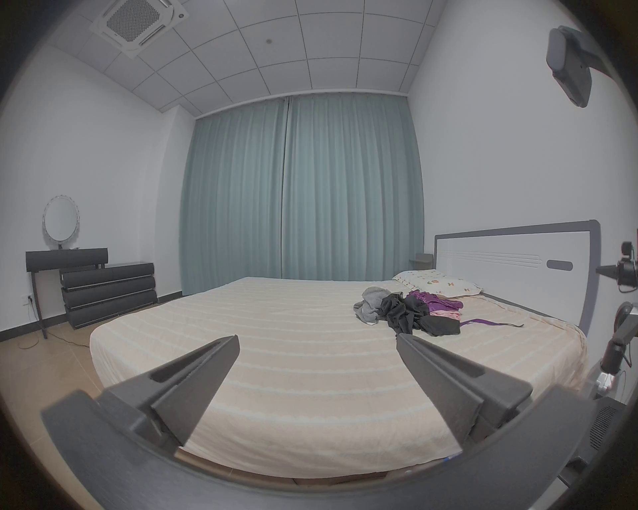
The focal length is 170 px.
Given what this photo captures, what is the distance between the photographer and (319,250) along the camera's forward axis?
195.8 cm

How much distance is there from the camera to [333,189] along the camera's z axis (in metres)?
1.909

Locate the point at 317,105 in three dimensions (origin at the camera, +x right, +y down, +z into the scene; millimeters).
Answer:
(-18, -2012, 1870)

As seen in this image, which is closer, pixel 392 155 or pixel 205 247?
pixel 392 155

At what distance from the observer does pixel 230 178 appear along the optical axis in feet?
6.624

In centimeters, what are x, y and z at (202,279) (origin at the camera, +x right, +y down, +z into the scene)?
(-163.7, 34.9, 213.9)

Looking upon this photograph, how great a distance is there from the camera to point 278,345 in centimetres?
52.5

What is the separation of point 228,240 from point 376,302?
1979 millimetres

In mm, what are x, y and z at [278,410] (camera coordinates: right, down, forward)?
(-81, 316, 269)

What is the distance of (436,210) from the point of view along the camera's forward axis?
1.560 meters

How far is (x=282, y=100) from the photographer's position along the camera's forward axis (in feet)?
6.255

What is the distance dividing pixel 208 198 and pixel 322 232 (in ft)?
5.431

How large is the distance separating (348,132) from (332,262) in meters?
1.624

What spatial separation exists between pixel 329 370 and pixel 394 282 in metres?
1.318

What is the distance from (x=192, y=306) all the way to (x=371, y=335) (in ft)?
2.985

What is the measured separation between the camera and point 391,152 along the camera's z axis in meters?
1.822

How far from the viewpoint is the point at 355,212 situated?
1.901 meters

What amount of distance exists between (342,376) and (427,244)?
1.860m

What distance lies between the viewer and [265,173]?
197.0cm

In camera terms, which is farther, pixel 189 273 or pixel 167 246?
pixel 189 273

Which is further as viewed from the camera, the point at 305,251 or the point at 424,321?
the point at 305,251
